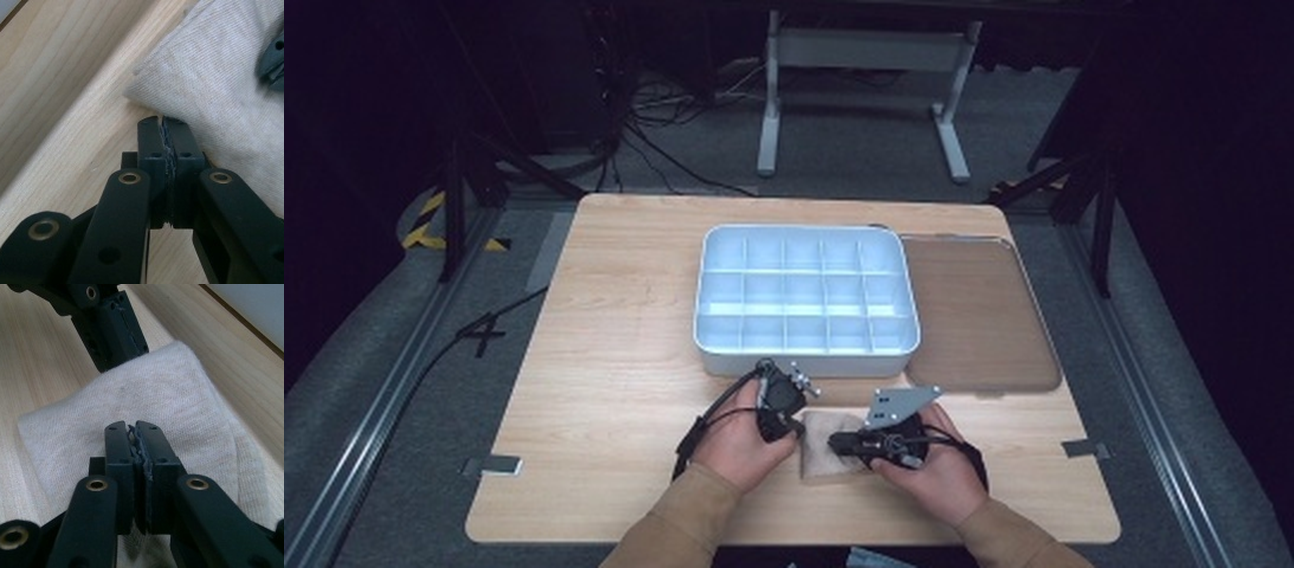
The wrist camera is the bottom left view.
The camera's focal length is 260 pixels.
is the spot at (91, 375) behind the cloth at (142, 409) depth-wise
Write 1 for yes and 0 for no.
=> 1
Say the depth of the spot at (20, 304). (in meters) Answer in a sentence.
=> The camera is separated from the spot at (20, 304) by 0.178 metres.
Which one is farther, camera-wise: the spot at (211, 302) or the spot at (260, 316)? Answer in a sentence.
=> Looking at the spot at (211, 302) and the spot at (260, 316), the one further back is the spot at (211, 302).
